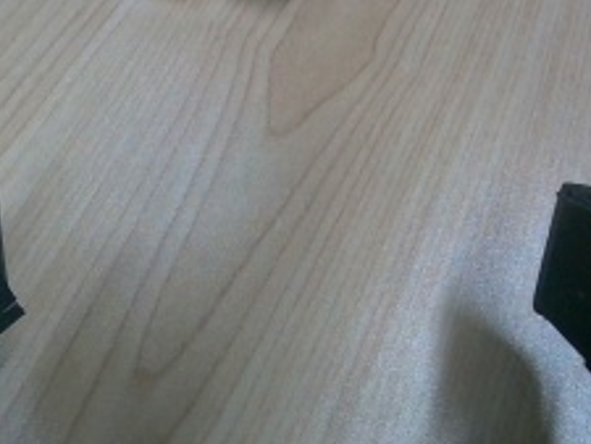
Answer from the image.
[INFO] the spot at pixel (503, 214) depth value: 4.8 in
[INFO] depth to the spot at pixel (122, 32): 5.5 in
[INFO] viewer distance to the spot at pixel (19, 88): 5.1 in
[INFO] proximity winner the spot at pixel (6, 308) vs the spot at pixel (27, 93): the spot at pixel (6, 308)
